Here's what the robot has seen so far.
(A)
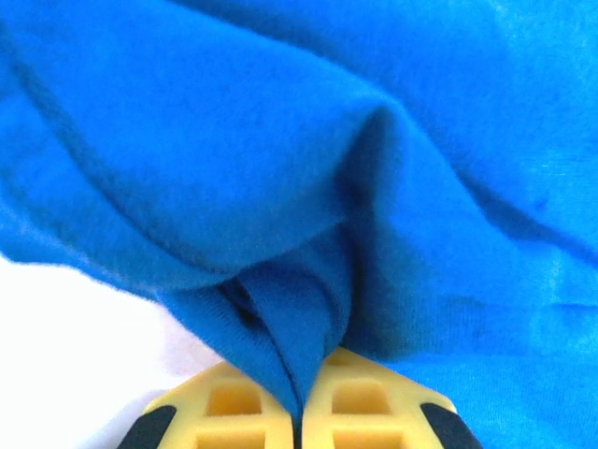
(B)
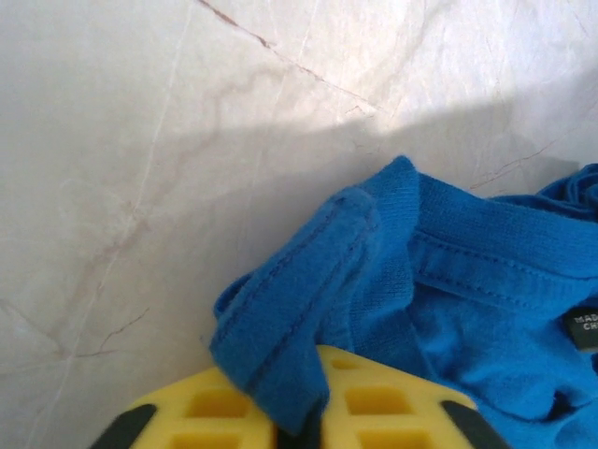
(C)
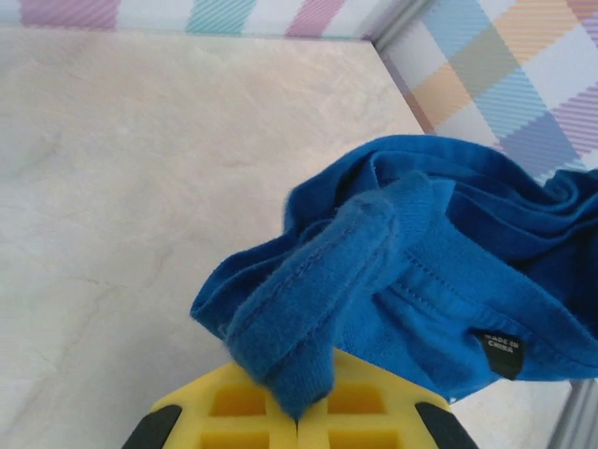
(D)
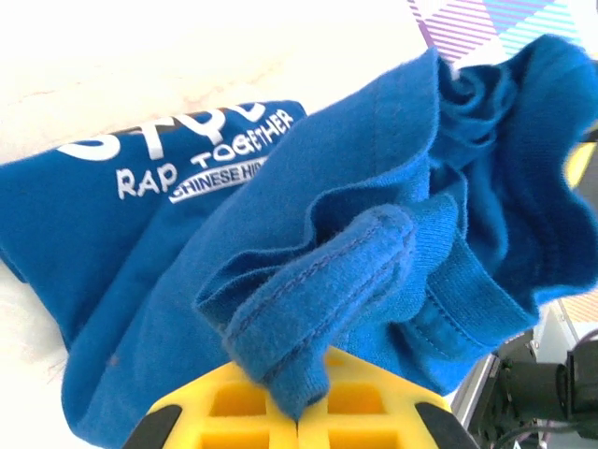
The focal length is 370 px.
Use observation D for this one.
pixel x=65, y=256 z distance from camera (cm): 17.2
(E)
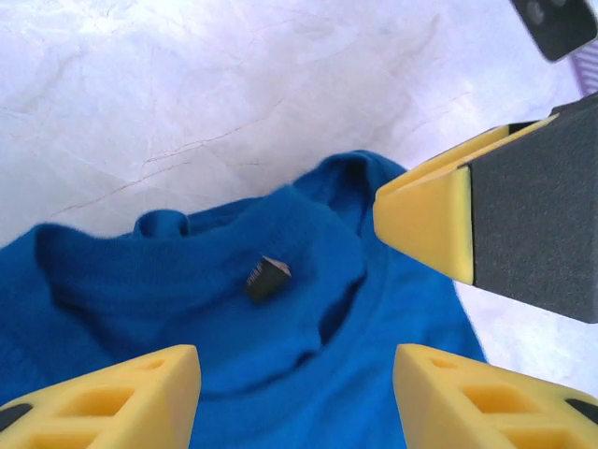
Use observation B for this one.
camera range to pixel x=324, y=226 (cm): 7.1
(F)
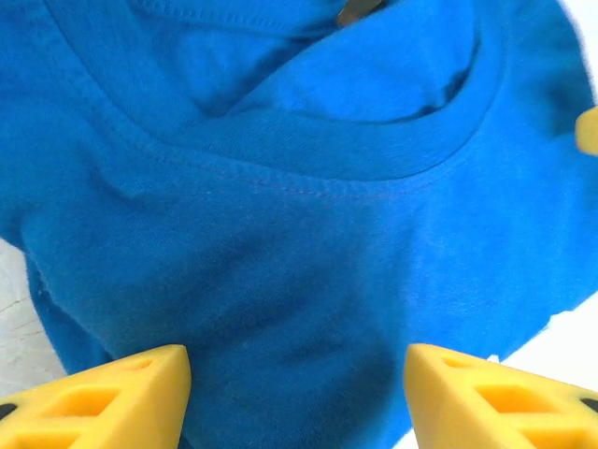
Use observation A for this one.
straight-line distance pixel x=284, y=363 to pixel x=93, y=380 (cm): 5.9
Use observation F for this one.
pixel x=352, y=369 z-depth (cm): 10.5
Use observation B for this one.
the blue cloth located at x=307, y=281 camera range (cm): 6.3
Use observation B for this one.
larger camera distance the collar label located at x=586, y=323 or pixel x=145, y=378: collar label located at x=586, y=323
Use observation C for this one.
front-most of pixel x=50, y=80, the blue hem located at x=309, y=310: blue hem located at x=309, y=310
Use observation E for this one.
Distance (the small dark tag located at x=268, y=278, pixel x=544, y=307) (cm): 9.7
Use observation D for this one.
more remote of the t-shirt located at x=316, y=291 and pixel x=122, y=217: pixel x=122, y=217
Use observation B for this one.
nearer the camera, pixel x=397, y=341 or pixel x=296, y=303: pixel x=296, y=303
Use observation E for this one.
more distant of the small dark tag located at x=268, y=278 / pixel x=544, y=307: small dark tag located at x=268, y=278
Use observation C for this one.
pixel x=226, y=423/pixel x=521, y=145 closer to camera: pixel x=226, y=423
